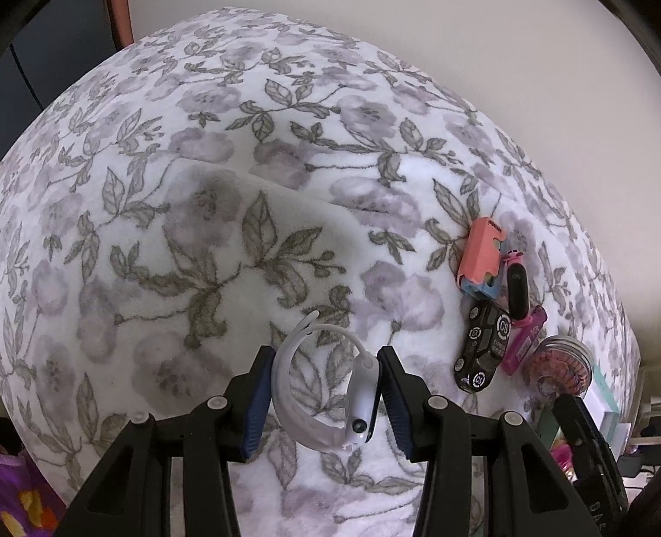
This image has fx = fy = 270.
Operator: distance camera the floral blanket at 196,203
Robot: Its depth is about 17.7 centimeters.
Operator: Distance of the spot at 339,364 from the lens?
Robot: It's about 16.2 centimeters away.
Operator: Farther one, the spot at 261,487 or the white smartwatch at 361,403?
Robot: The spot at 261,487 is further.
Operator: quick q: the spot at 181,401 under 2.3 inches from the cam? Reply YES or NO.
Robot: NO
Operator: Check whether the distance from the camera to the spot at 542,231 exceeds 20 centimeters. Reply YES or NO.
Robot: YES
